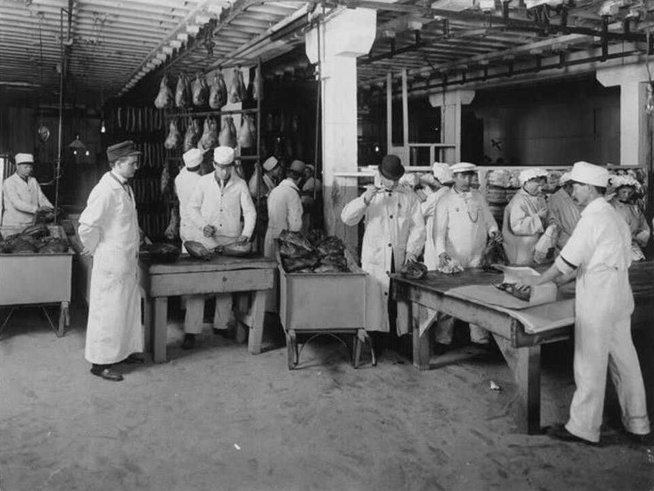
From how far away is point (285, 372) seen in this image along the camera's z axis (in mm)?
5504

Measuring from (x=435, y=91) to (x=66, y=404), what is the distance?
459 inches

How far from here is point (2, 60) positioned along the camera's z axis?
10.7 metres

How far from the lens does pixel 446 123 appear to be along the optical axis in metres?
14.3

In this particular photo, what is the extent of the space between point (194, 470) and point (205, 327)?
3.51 metres

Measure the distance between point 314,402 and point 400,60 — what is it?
339 inches

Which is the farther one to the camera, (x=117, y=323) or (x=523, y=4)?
(x=523, y=4)

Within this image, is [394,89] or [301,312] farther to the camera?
[394,89]

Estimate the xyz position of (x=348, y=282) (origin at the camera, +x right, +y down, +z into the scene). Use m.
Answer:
(0.19, 0.33, 5.43)

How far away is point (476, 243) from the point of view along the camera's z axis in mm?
6215

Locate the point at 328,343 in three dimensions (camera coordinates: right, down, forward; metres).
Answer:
(0.01, 1.01, 6.34)

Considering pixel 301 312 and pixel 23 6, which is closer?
pixel 301 312

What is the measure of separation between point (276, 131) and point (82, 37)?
11.3ft

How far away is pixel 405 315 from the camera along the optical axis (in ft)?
19.0

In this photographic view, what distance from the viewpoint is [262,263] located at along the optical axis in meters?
5.93

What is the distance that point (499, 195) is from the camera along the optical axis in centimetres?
829

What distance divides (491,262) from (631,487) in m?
3.10

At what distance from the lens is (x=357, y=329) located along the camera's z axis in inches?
218

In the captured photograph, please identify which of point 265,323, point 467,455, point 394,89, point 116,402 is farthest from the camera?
point 394,89

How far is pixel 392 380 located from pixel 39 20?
653 cm

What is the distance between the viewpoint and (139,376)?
5375 mm

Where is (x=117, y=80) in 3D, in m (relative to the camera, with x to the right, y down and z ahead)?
(-4.35, -3.43, 12.72)

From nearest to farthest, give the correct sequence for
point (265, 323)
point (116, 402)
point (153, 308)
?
point (116, 402), point (153, 308), point (265, 323)
